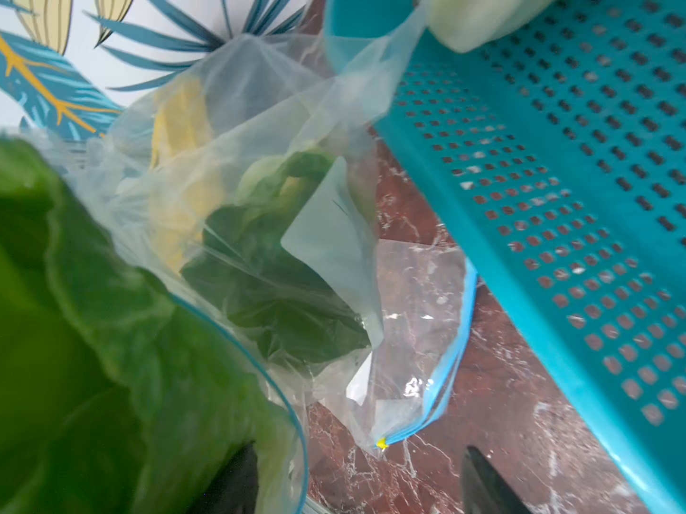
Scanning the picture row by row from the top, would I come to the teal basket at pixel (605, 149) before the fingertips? Yes
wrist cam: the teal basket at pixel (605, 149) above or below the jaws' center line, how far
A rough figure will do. Up by 7 centimetres
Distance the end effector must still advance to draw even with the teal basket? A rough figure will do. Approx. 15 centimetres
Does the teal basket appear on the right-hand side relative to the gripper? Yes
